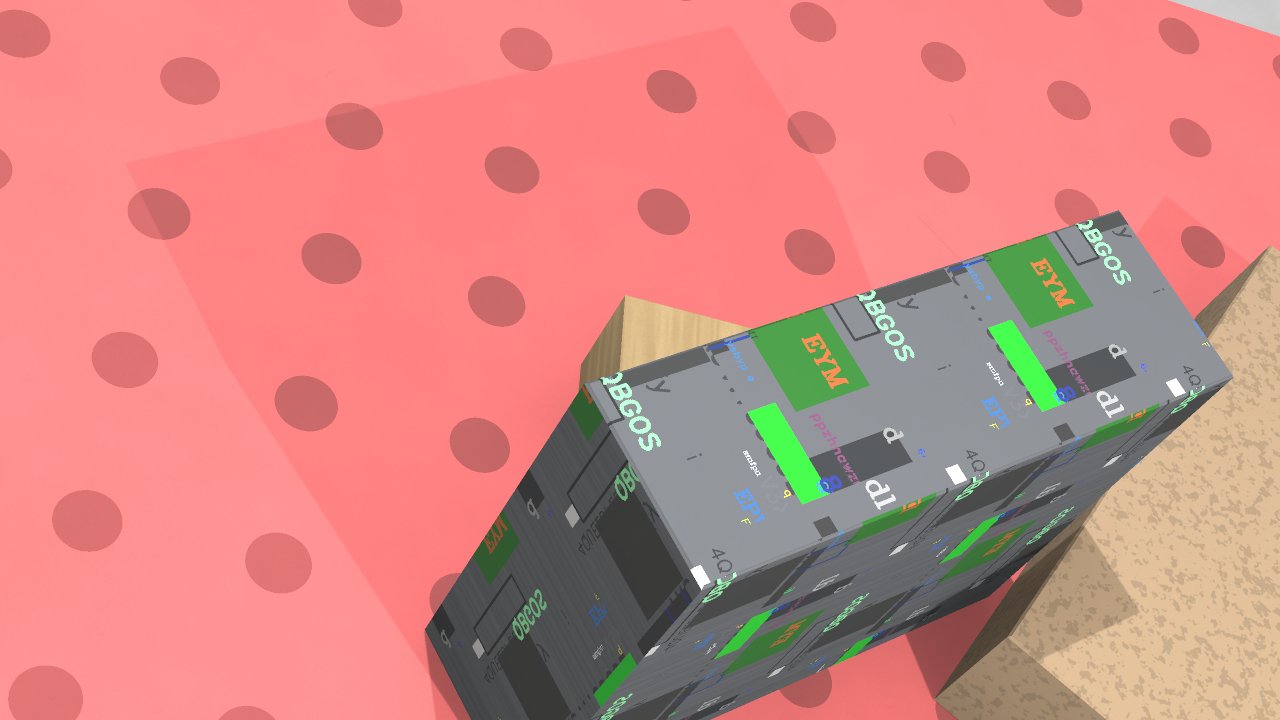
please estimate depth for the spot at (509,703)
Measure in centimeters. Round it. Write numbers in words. Sixty centimetres
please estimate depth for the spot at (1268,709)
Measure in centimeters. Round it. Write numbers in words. Sixty-six centimetres
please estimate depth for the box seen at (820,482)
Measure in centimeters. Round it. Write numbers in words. Fifty-three centimetres
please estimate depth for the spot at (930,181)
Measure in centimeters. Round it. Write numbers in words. Eighty centimetres
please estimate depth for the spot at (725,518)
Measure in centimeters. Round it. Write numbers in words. Fifty-one centimetres
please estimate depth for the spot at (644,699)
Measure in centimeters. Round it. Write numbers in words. Fifty-seven centimetres
